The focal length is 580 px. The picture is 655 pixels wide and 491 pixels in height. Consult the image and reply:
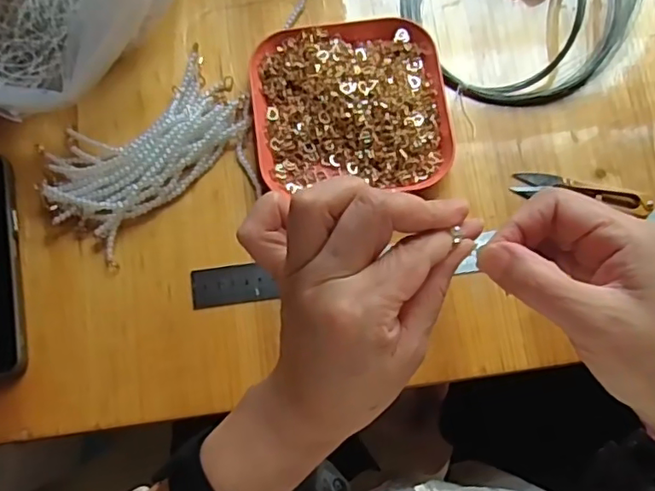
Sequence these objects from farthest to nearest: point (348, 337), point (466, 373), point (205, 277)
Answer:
point (205, 277)
point (466, 373)
point (348, 337)

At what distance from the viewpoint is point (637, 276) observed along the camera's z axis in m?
0.233

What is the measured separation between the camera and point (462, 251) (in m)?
0.268

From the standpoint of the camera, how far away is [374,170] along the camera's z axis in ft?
1.447

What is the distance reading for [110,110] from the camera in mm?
481

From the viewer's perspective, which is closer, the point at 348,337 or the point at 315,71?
the point at 348,337

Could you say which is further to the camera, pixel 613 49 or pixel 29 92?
pixel 613 49

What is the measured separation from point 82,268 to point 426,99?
0.284 m

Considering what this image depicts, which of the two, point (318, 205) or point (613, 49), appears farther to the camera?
point (613, 49)

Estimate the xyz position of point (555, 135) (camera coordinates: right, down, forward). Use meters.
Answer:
(0.178, -0.083, 0.450)

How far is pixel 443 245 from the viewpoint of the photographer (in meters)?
0.261

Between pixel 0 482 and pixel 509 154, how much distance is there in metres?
0.733

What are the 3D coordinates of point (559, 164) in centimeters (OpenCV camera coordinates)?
(17.9, -6.0, 44.4)

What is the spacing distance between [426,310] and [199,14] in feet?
1.163

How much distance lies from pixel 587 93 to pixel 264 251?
32.7 cm

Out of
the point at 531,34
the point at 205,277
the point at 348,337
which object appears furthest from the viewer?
the point at 531,34

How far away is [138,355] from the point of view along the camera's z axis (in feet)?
1.378

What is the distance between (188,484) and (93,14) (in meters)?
0.306

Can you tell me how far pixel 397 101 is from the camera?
1.467ft

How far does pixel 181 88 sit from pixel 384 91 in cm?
15.6

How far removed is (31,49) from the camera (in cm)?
46.7

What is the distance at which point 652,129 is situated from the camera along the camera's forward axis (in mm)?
446

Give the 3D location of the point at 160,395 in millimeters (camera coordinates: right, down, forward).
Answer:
(-114, 107, 408)
